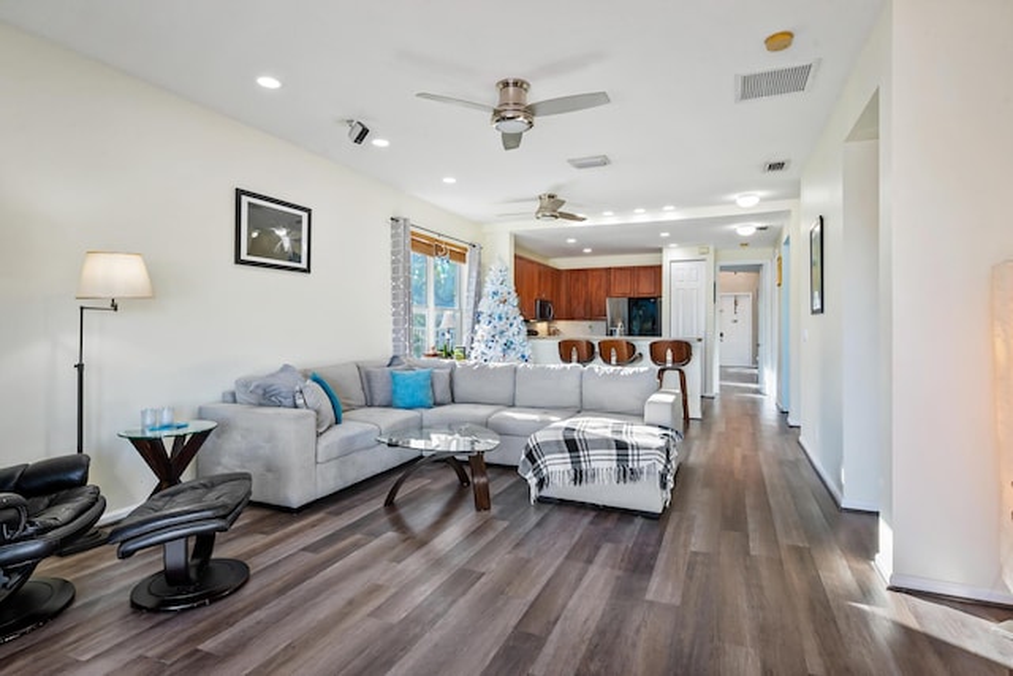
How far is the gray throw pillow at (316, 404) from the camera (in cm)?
366.0
